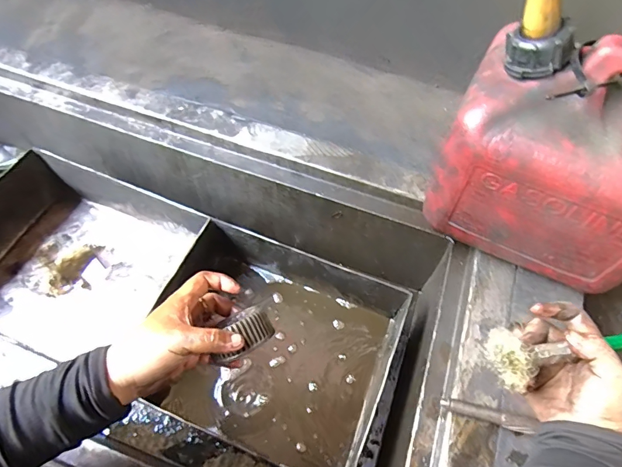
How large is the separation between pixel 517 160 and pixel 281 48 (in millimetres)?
499

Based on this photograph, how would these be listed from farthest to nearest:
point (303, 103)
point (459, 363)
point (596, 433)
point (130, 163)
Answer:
point (130, 163) → point (303, 103) → point (459, 363) → point (596, 433)

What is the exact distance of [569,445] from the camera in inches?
12.73

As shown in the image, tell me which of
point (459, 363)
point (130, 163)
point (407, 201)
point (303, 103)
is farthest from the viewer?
point (130, 163)

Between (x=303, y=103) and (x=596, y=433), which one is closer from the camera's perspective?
(x=596, y=433)

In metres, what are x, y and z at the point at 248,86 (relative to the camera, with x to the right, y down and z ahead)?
(-0.101, -0.238, 0.668)

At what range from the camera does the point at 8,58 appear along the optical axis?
69.8 centimetres

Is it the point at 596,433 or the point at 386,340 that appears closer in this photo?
the point at 596,433

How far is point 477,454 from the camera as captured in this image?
0.41 m

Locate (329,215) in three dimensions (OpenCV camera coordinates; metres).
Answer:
(0.029, -0.028, 0.628)

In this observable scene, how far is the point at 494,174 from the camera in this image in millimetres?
397

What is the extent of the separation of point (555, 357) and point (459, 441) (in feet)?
0.46

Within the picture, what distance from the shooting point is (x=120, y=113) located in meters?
0.66

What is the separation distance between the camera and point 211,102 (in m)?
0.65

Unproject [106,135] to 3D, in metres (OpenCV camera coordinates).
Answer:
(-0.339, -0.163, 0.689)

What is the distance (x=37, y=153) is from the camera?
69.9 centimetres

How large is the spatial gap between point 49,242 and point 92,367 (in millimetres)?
508

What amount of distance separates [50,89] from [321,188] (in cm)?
48.8

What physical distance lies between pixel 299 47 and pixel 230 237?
357 mm

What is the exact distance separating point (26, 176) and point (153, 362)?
0.56m

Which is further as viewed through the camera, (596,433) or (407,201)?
(407,201)

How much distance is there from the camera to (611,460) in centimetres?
30.3

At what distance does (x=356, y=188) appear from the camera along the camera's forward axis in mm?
602
